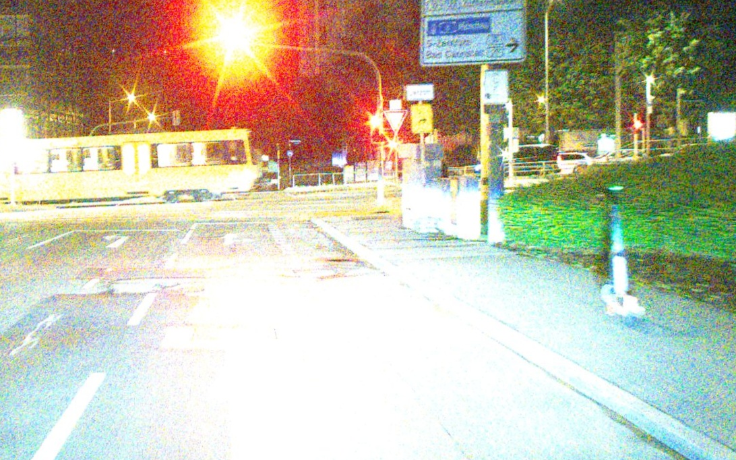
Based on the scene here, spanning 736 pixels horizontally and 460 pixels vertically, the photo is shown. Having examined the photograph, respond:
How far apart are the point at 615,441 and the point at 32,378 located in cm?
425

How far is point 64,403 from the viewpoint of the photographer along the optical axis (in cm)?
717

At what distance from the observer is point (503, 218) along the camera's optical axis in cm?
1931

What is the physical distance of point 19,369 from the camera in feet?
27.2

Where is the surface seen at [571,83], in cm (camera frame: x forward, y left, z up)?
(7814, -1444, 989)

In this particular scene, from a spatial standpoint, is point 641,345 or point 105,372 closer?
point 105,372

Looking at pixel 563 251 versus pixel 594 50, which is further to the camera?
pixel 594 50

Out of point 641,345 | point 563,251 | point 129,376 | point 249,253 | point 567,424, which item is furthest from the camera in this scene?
point 249,253

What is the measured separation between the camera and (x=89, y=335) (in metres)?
10.2

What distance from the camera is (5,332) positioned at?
10.8 m

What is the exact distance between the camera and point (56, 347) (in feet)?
31.4

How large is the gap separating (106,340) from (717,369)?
5.17 metres

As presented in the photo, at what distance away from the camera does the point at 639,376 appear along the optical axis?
315 inches

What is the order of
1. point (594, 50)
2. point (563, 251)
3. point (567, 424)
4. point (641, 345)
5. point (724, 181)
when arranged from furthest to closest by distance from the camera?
point (594, 50), point (563, 251), point (724, 181), point (641, 345), point (567, 424)

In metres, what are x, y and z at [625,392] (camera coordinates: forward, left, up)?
(7.46, -1.71, -1.02)

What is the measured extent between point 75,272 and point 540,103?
66027 millimetres

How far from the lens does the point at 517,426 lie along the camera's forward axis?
6982 millimetres

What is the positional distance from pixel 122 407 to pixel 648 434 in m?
3.28

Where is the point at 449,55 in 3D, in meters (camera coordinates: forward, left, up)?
(20.22, -1.51, 3.08)

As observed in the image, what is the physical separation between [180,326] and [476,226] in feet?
37.3

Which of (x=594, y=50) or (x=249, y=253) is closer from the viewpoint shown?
(x=249, y=253)

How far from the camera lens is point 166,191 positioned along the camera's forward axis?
180 feet

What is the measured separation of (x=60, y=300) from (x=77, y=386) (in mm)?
5676
